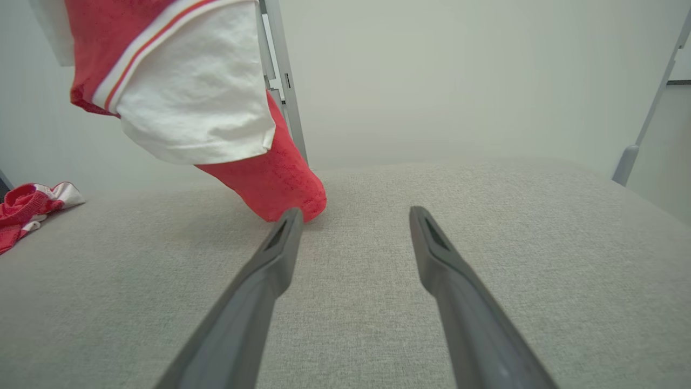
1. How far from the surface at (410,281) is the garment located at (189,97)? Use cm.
The distance is about 23.9 cm.
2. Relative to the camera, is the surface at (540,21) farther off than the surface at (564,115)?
No
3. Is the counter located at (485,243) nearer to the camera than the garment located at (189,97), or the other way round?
The garment is nearer the lens.
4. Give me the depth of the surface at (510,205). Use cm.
It's 32.4 cm away.
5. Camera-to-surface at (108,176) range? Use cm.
It's about 83.8 cm away.
